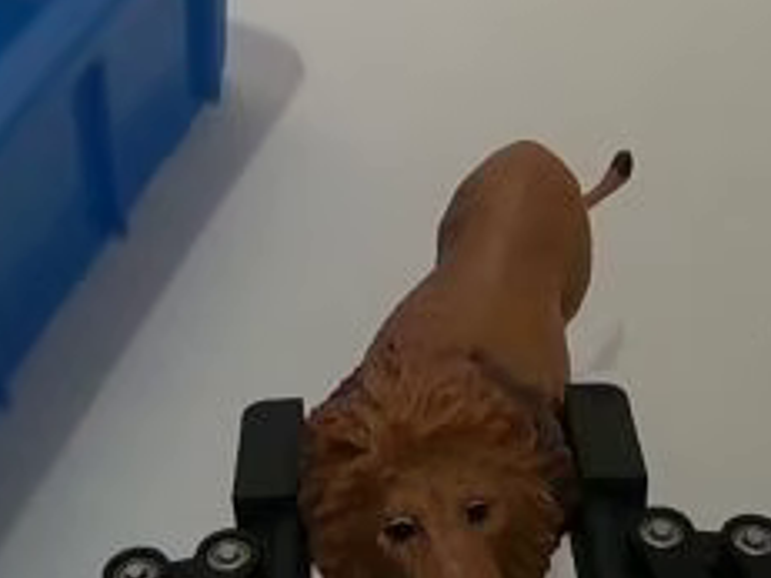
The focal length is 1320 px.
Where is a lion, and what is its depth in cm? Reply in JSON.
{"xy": [478, 349], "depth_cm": 16.6}
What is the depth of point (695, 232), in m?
0.298
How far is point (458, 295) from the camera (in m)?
0.172
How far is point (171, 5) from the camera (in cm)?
27.7
